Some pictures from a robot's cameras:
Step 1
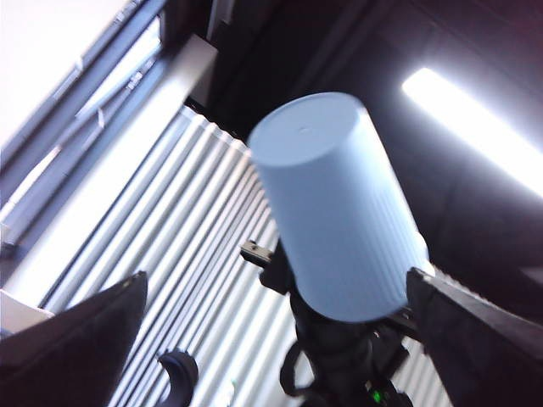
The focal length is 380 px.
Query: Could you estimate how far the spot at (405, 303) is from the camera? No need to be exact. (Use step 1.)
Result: ~23 centimeters
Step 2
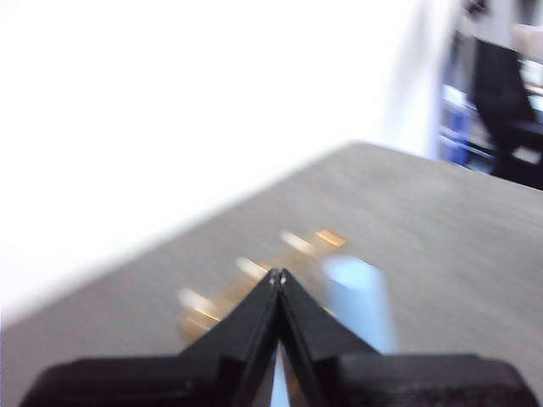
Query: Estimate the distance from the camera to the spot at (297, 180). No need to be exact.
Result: ~98 centimeters
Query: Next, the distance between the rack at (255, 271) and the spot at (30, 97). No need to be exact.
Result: ~45 centimeters
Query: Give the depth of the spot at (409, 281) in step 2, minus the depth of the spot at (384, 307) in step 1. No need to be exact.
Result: 43 centimeters
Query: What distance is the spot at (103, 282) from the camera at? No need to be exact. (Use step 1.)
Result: ~265 centimeters
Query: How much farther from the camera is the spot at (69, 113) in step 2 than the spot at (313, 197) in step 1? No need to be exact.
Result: 43 centimeters
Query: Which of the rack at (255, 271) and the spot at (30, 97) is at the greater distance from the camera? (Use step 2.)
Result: the spot at (30, 97)
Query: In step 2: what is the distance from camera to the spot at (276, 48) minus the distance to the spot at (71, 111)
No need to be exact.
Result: ~22 centimeters
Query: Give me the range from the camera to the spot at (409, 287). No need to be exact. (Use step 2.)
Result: ~64 centimeters
